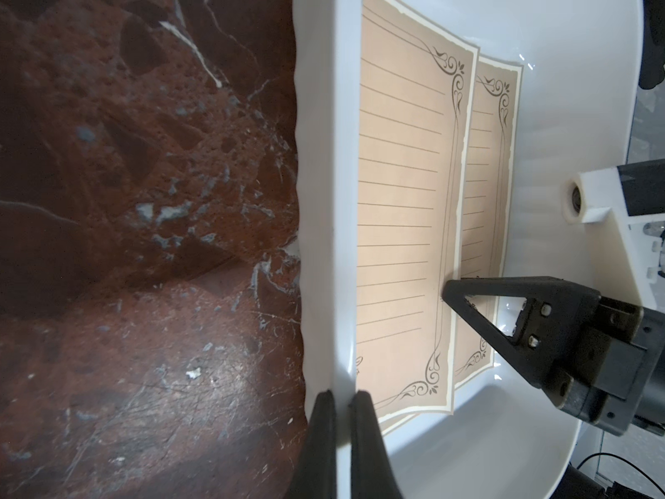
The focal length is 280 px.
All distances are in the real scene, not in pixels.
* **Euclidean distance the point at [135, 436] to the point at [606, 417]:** 23.5cm
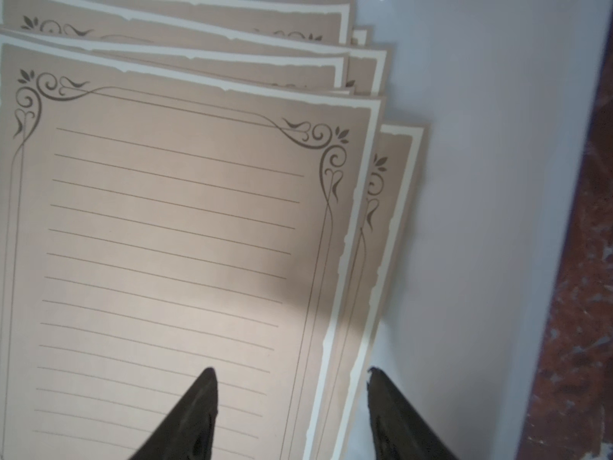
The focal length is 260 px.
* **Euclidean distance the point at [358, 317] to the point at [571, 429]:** 13.6cm
